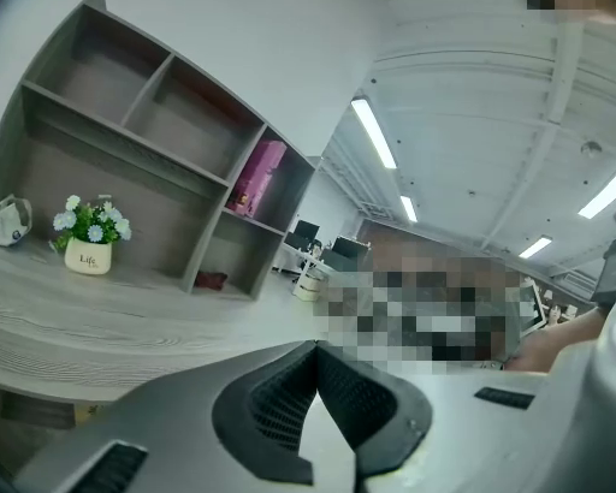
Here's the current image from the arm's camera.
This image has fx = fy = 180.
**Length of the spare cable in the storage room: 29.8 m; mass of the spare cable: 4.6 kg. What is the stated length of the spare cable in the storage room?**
The stated length of the spare cable is 29.8 m.

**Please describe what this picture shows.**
A gripper is positioned in front of a desk with a shelving unit that holds a potted plant with flowers and a few other items, in an office with a white ceiling and part of the background pixelated.

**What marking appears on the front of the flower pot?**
The word "Life" is written on the front of the pot.

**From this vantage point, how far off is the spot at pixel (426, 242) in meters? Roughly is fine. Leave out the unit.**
4.19

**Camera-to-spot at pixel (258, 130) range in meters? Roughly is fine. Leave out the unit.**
0.47

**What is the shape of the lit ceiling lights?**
Long and rectangular

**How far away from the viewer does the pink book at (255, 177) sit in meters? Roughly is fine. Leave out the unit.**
0.50

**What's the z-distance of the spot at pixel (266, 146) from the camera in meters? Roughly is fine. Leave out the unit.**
0.51

